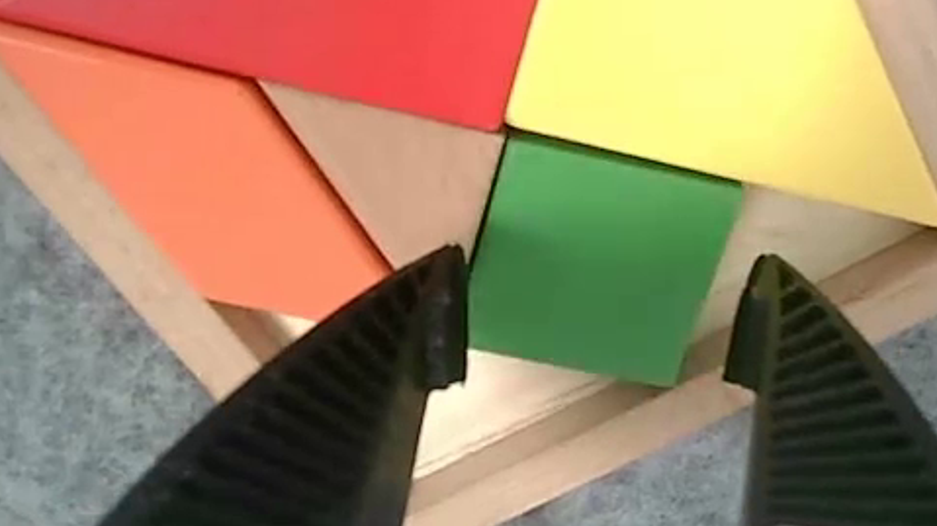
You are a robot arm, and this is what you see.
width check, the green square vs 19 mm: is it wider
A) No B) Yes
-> B
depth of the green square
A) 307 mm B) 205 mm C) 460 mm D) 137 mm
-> D
